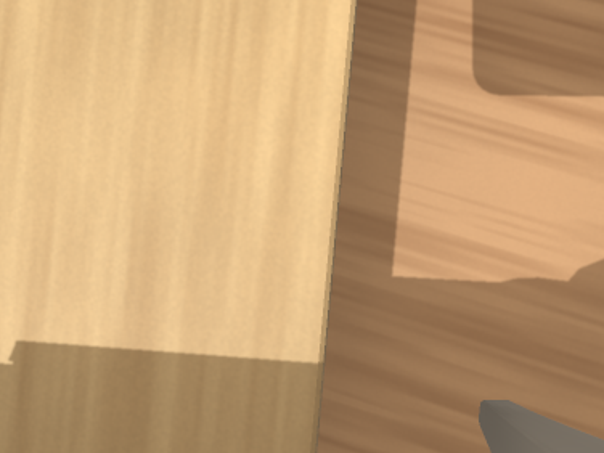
How much further from the camera does the surface at [521, 187] appear to be than the surface at [156, 432]? Round it. Don't use digits.
Four centimetres
How much further from the camera does the surface at [551, 114] appear to be than the block at [155, 196]? Round it. Don't use digits.
Four centimetres
How much further from the camera does the surface at [497, 60] appear to be than the surface at [228, 452]? Round it. Don't use digits.
Four centimetres
Say the depth of the surface at [590, 326]. Round it. Don't use digits.
Fourteen centimetres
